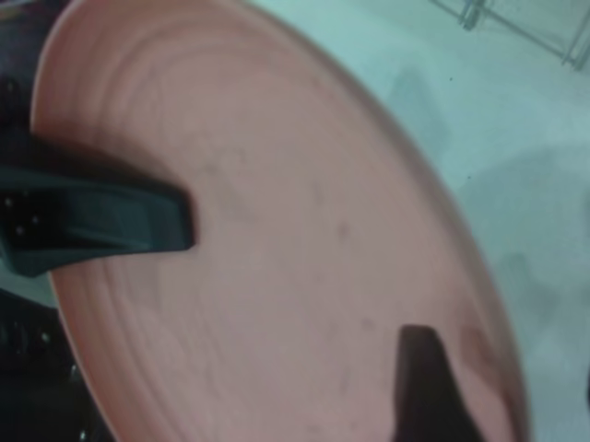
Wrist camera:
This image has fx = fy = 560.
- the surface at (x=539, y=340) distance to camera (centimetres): 27.0
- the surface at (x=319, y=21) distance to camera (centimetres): 35.9
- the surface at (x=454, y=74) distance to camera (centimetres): 29.3
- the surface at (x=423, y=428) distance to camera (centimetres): 8.5
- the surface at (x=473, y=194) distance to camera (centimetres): 28.3
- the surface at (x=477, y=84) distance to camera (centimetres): 28.3
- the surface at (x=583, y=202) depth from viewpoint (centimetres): 25.4
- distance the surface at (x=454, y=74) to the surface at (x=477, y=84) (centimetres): 1.5
